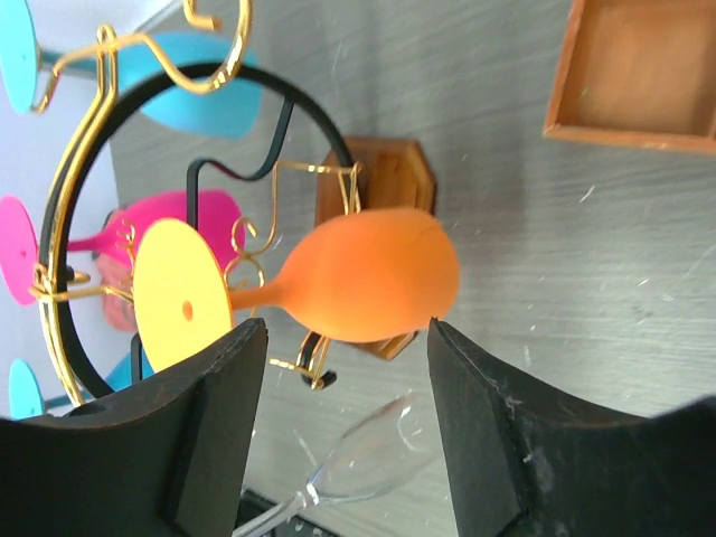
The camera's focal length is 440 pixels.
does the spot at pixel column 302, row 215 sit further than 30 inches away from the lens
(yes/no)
No.
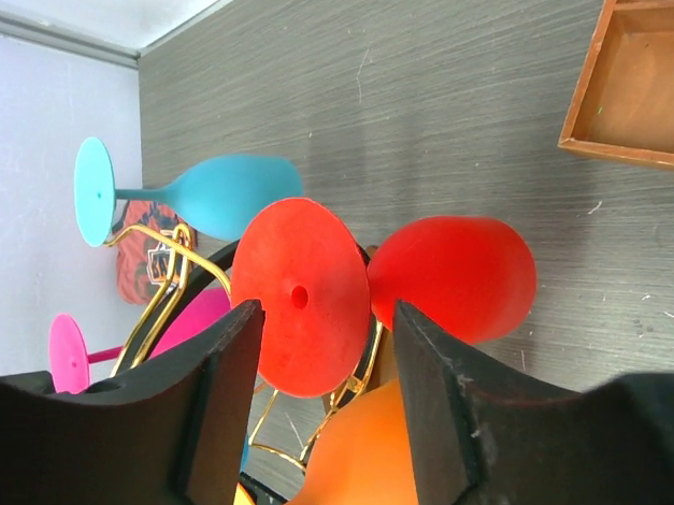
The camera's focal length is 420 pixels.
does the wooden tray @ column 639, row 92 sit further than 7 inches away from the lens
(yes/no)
Yes.
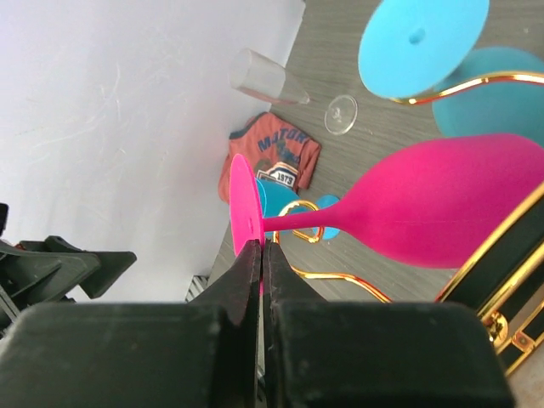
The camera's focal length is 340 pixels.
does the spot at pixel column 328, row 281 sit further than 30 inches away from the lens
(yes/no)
No.
